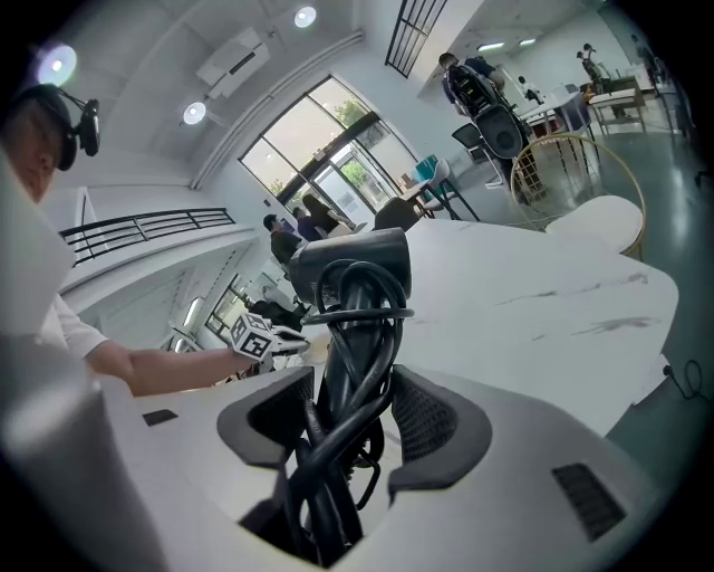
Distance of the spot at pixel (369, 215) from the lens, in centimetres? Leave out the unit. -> 450.2
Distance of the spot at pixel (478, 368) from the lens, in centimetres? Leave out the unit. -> 15.0
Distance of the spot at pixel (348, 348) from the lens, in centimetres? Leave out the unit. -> 9.2
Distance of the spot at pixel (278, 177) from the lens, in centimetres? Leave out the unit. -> 398.7
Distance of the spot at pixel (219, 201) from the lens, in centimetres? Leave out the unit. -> 387.0
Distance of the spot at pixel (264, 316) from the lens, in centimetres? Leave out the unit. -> 210.4
